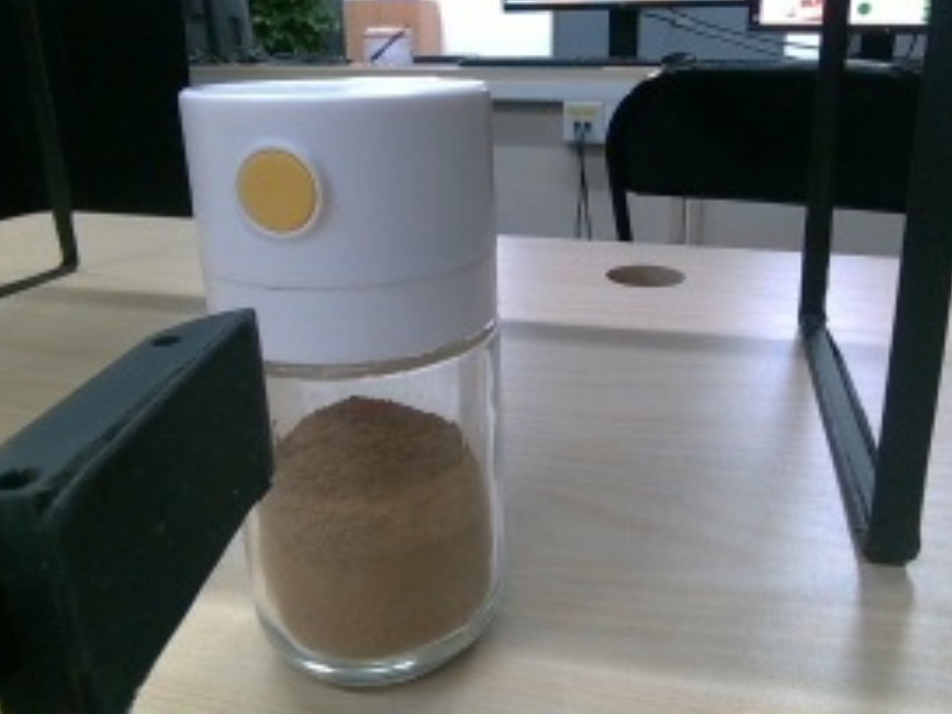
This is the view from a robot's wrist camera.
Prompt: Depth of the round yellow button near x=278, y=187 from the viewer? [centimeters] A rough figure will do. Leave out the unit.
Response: 13

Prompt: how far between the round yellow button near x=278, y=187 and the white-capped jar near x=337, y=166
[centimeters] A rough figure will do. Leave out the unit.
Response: 1

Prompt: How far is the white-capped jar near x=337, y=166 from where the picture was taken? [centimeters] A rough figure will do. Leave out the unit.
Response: 13

